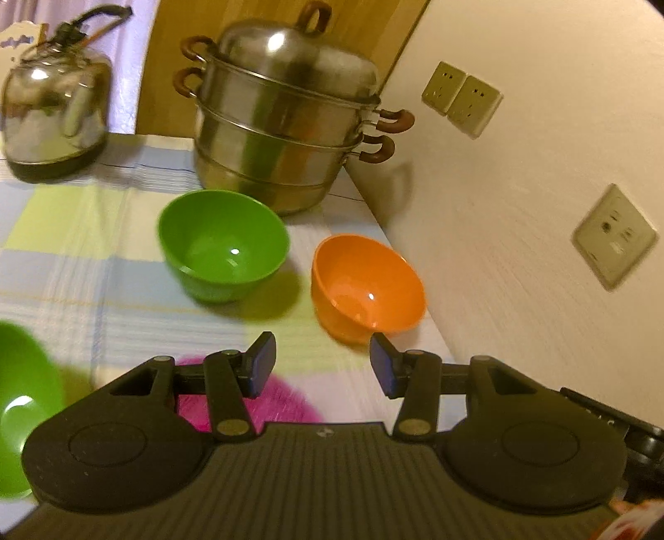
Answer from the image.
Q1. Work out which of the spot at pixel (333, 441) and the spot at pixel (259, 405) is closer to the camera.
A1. the spot at pixel (333, 441)

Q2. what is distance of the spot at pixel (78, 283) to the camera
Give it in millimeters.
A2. approx. 276 mm

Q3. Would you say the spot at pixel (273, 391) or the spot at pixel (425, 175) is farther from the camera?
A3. the spot at pixel (425, 175)

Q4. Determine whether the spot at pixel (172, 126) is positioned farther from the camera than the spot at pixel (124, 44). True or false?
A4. false

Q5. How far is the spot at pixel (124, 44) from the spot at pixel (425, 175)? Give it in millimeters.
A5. approx. 1343 mm

